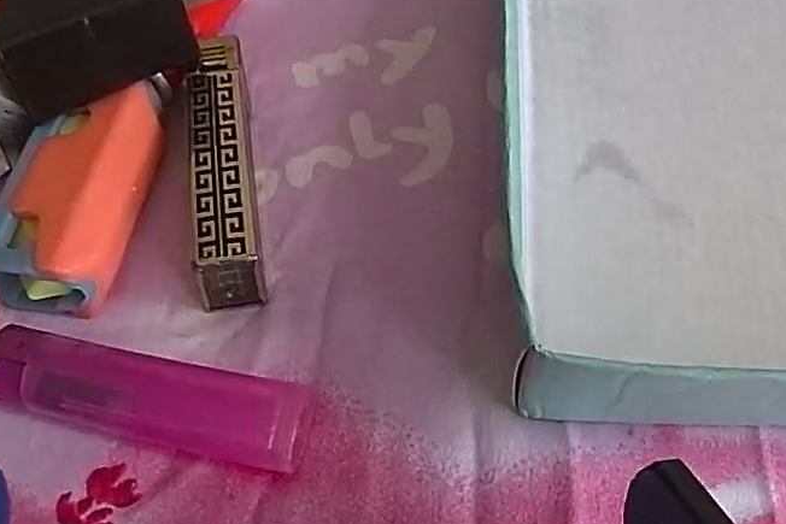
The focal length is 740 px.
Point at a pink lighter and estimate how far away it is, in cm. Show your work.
Location: (212, 413)
Opposite edges: (131, 440), (149, 355)
Size in pixels = √((149 − 131)² + (440 − 355)²) = 87 px
Actual size ≈ 1.9 cm
Distance = focal length × actual size / size in pixels = 740 × 1.9 / 87 = 16.2 cm
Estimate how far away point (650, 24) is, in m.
0.20
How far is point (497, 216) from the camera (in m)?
0.18
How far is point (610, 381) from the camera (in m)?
0.12
